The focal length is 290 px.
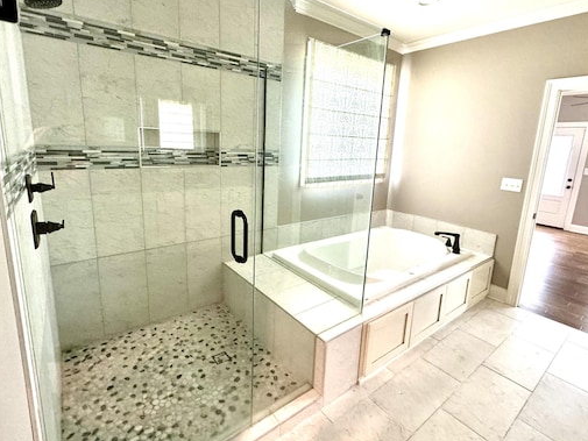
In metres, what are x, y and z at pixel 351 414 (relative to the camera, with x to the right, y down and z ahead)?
(0.32, 1.07, 1.70)

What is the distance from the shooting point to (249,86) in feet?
7.42

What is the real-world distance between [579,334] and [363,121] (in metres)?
2.47

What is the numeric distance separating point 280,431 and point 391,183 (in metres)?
2.96

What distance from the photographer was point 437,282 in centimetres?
234

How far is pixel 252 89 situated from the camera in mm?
2273

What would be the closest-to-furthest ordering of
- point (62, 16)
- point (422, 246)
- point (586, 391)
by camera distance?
point (62, 16) < point (586, 391) < point (422, 246)

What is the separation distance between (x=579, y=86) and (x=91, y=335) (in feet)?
13.5

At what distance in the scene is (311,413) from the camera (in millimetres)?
1677

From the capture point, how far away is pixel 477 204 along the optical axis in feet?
9.78

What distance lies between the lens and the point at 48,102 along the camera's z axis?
1603 mm

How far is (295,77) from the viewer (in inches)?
97.0

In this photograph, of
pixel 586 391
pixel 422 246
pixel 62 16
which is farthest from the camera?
pixel 422 246

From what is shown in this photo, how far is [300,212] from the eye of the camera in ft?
9.10

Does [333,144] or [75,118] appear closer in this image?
[75,118]

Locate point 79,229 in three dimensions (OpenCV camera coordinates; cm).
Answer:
(-135, 5, 186)

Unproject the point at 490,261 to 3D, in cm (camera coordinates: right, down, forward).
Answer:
(192, 38, 289)

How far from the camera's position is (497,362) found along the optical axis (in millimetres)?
2120

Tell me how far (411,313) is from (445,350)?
417mm

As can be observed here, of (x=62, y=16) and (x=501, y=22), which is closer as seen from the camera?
(x=62, y=16)

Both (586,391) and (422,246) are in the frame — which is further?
(422,246)

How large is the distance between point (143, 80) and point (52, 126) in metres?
0.59

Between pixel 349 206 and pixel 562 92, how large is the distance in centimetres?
200
